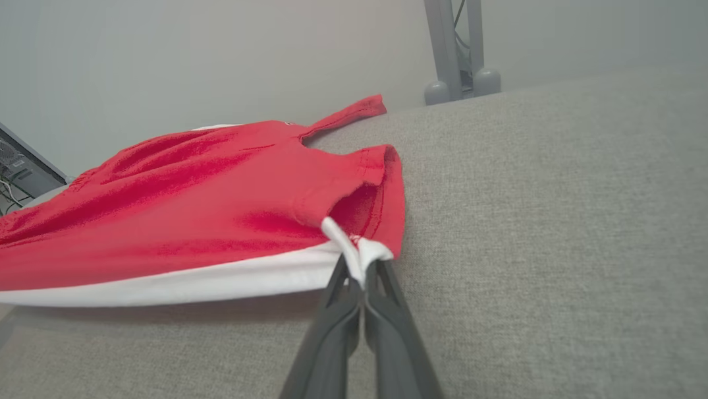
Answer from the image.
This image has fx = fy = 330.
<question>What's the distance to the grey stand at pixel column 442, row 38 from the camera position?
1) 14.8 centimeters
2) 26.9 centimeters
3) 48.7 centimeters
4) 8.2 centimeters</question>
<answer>3)</answer>
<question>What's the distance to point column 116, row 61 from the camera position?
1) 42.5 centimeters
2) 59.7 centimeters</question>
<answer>2)</answer>
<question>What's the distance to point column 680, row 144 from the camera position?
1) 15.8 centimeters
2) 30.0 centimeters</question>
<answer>1)</answer>
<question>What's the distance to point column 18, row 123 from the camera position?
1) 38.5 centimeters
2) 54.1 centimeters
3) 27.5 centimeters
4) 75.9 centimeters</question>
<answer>4)</answer>
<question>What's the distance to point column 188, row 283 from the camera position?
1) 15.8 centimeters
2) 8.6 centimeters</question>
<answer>1)</answer>
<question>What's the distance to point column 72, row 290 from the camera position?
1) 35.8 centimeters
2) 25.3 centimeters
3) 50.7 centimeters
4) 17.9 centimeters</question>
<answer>4)</answer>
